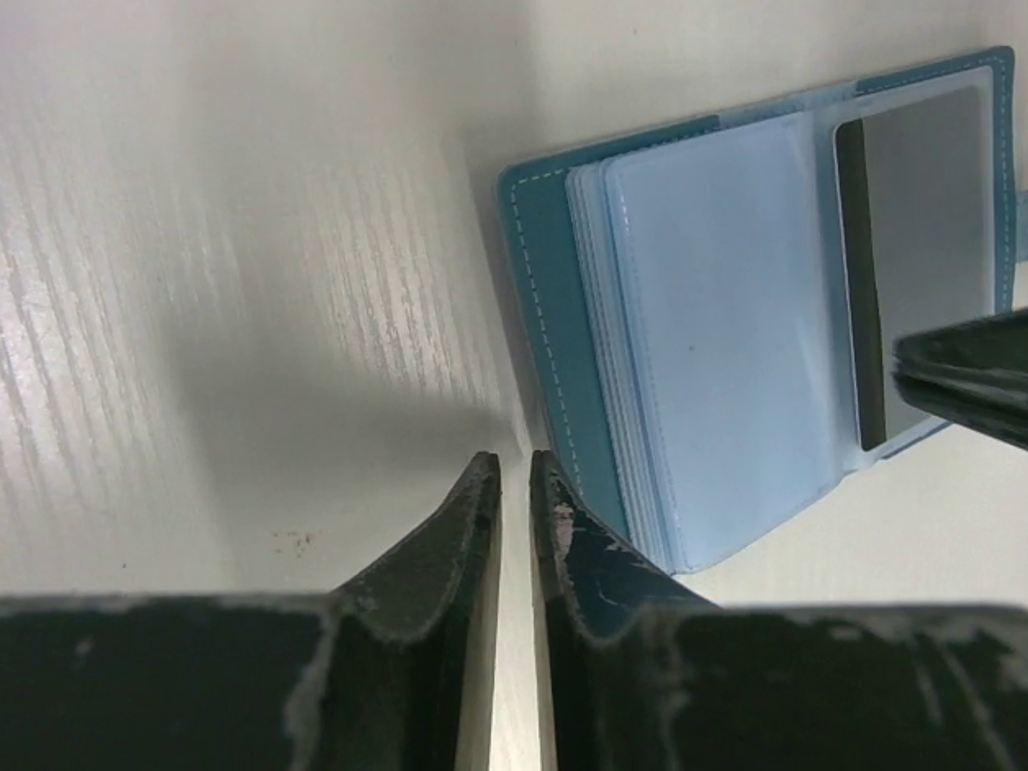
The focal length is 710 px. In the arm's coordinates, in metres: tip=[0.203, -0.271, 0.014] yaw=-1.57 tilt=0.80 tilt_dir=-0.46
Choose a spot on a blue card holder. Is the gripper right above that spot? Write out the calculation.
Blue card holder: at (688, 226)
Going straight down, the gripper lands at: (502, 460)
Offset right in the image ≈ 0.038 m
Offset up in the image ≈ 0.050 m
Image right, in the arm's axes = (cos(yaw), sin(yaw)) = (cos(-1.57), sin(-1.57)) = (0.001, -1.000)
Image up, in the arm's axes = (-sin(yaw), cos(yaw)) = (1.000, 0.001)
Move = offset right × image right + offset up × image up = 0.038 × (0.001, -1.000) + 0.050 × (1.000, 0.001) = (0.050, -0.038) m
Goal = tip + move = (0.203, -0.271) + (0.050, -0.038) = (0.253, -0.309) m
Distance to move = √(0.050² + (-0.038)²) = 0.063 m
Lined up (within 0.02 m)? 0.063 ≥ 0.02, so no
